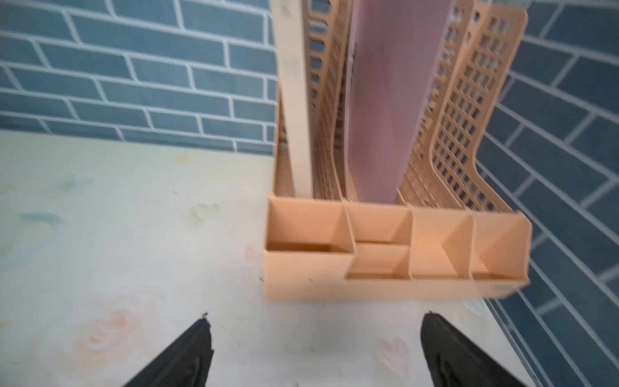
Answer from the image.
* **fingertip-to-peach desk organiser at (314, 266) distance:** 11.4 centimetres
